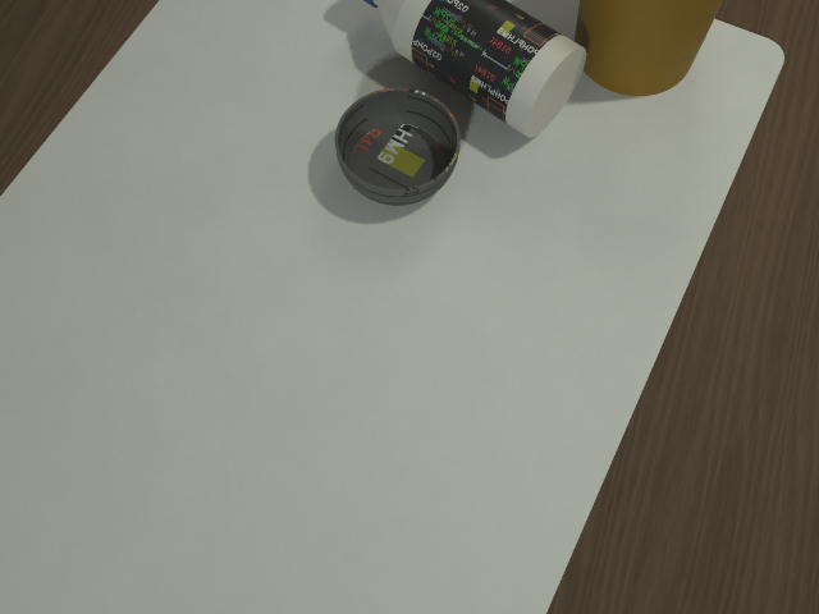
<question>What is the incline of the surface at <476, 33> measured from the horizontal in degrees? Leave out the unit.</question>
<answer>27</answer>
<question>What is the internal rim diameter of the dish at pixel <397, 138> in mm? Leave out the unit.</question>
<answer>71</answer>
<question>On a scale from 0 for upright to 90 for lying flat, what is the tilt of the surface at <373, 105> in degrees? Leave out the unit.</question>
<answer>7</answer>
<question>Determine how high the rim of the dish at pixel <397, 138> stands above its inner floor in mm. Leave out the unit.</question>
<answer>26</answer>
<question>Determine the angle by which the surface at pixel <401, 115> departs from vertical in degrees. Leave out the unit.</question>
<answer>24</answer>
